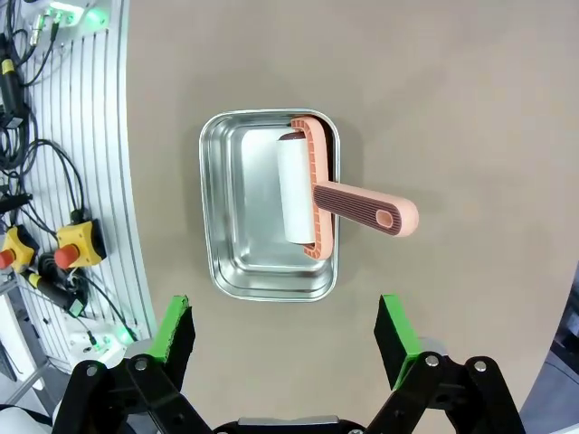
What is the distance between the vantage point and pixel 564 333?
124.0 cm

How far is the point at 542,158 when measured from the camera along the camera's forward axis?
11.90 inches

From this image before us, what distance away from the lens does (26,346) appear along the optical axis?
0.66 m

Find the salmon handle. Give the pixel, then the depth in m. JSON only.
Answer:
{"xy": [364, 207], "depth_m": 0.220}

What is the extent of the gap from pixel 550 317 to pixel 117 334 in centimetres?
80.1

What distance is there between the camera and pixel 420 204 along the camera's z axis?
1.105 ft

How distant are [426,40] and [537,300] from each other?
36.3cm

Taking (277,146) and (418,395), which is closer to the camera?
(418,395)

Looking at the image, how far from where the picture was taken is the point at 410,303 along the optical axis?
1.214 ft

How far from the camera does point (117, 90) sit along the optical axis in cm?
48.1

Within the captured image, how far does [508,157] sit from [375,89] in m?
0.17

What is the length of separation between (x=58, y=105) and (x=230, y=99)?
43.9 cm

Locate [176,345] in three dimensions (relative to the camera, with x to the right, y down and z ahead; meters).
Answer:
(-0.041, 0.044, 0.107)

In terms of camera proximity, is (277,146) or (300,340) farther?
(300,340)

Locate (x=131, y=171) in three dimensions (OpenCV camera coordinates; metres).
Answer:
(-0.193, -0.062, 0.363)

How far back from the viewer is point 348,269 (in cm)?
36.6

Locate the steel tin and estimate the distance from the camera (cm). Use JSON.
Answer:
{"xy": [236, 212], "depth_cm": 35.7}

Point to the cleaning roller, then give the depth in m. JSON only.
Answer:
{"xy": [293, 188], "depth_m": 0.302}

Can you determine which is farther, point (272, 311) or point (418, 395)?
point (272, 311)

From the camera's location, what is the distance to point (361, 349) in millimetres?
395
